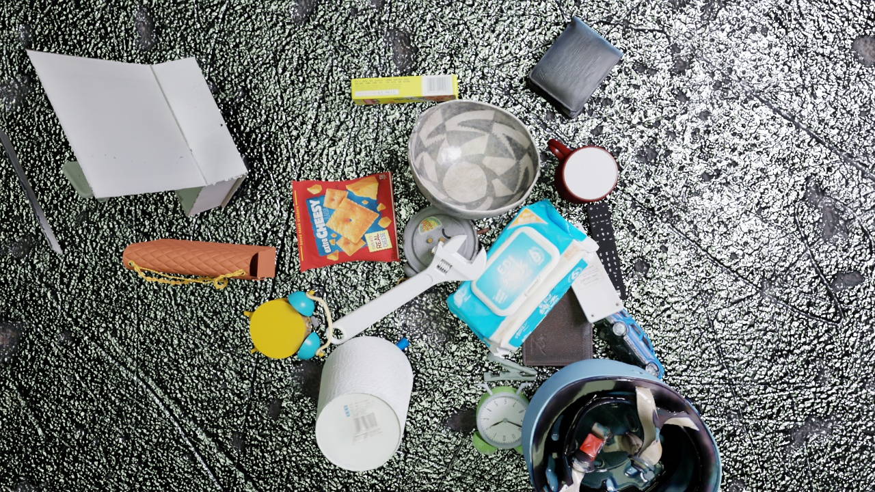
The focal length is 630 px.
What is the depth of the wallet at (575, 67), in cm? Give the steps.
Opposite edges: (599, 34), (548, 100)
Real size ≈ 11.7 cm
Size in pixels = sqrt((599 - 548)^2 + (100 - 34)^2) = 83 px
Distance = focal length * real size / size in pixels = 630 * 11.7 / 83 = 88.8 cm
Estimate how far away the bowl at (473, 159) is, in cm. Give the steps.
Opposite edges: (408, 159), (539, 159)
Real size ≈ 17.9 cm
Size in pixels = 539 - 408 = 131 px
Distance = focal length * real size / size in pixels = 630 * 17.9 / 131 = 86.1 cm
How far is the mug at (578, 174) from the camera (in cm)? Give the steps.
Opposite edges: (555, 171), (618, 170)
Real size ≈ 8.6 cm
Size in pixels = sqrt((618 - 555)^2 + (171 - 170)^2) = 63 px
Distance = focal length * real size / size in pixels = 630 * 8.6 / 63 = 86.0 cm
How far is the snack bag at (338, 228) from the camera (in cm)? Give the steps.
Opposite edges: (295, 226), (395, 216)
Real size ≈ 14.3 cm
Size in pixels = sqrt((395 - 295)^2 + (226 - 216)^2) = 100 px
Distance = focal length * real size / size in pixels = 630 * 14.3 / 100 = 90.1 cm
